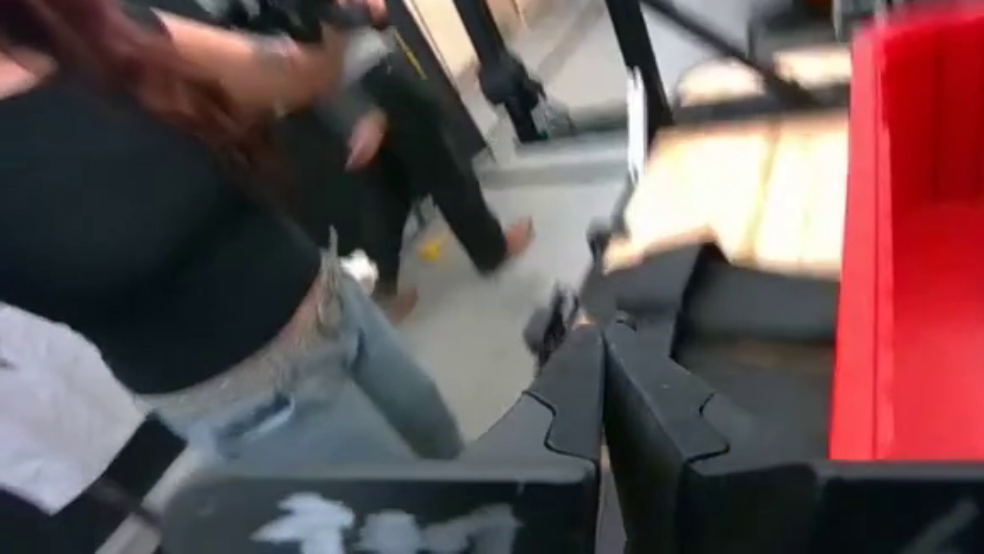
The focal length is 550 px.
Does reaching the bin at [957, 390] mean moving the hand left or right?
right
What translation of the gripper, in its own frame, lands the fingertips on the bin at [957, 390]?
Right: 30.6 cm, down: 19.1 cm, forward: 25.9 cm.
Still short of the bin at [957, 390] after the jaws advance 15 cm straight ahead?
Yes.
